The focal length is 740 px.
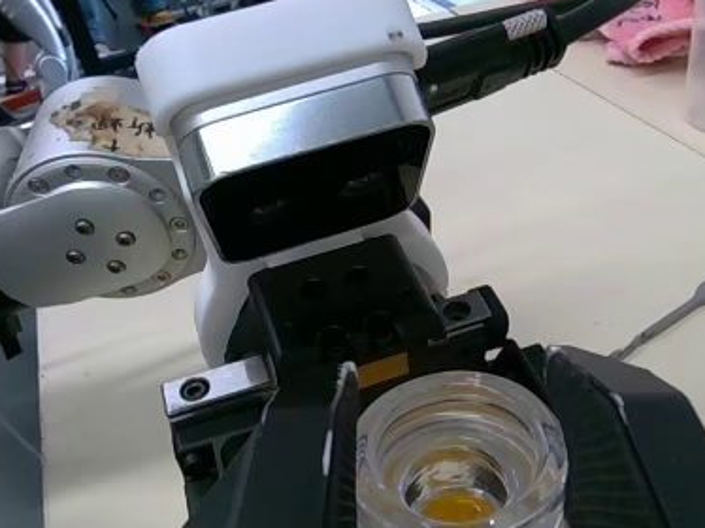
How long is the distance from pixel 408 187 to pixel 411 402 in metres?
0.049

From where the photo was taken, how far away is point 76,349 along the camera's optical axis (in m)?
0.373

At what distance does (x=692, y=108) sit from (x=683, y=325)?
192 millimetres

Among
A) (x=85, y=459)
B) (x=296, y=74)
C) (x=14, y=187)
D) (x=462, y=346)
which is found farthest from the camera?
(x=85, y=459)

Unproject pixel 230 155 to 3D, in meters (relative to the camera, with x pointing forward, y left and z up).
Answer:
(0.121, 0.019, 0.017)

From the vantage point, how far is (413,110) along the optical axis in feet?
0.409

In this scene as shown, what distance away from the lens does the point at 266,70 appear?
0.404ft

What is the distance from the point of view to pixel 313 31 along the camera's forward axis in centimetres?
12.6

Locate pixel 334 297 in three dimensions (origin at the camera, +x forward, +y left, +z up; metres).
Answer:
(0.149, 0.003, -0.007)

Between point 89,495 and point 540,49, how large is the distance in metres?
0.240

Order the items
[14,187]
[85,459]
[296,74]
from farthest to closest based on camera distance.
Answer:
[85,459], [14,187], [296,74]

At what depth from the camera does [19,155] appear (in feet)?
0.763

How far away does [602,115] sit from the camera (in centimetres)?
50.4

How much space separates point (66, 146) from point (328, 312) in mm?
110

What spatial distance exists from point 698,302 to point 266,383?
0.850 feet

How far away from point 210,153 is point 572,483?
0.075 metres

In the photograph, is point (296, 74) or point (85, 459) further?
point (85, 459)

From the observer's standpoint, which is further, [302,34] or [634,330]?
[634,330]

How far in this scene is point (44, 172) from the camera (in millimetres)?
210

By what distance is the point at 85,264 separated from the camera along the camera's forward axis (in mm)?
227

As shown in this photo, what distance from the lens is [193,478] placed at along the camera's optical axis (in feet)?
0.489

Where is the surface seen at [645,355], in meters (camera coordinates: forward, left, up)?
(0.314, -0.128, -0.040)
